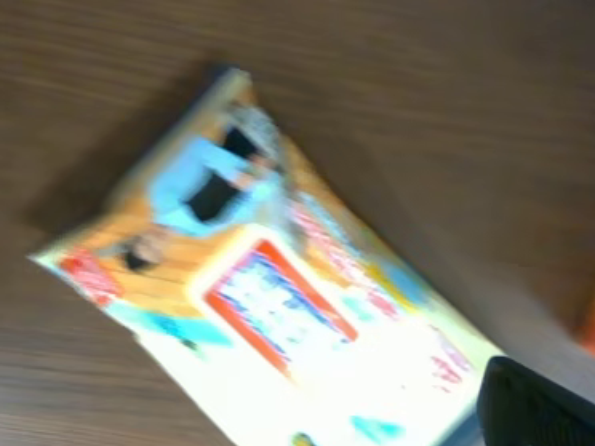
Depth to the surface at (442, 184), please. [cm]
28.8cm
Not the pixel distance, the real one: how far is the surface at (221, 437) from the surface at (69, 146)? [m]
0.179m
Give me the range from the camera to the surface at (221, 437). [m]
0.288m
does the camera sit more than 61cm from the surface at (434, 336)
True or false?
false
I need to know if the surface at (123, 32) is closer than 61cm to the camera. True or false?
true
